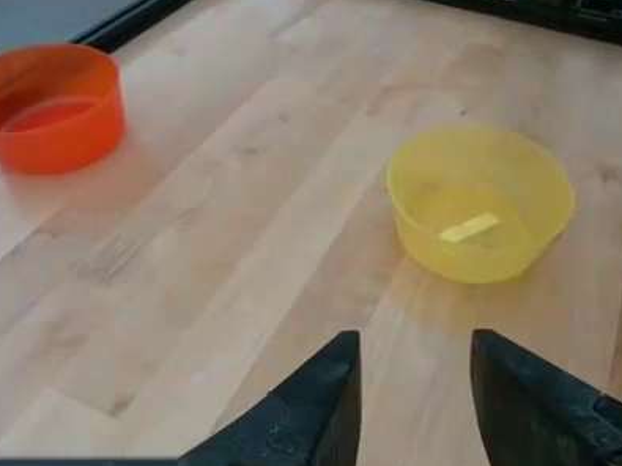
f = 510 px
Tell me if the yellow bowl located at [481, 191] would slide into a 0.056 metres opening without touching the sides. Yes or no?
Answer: No
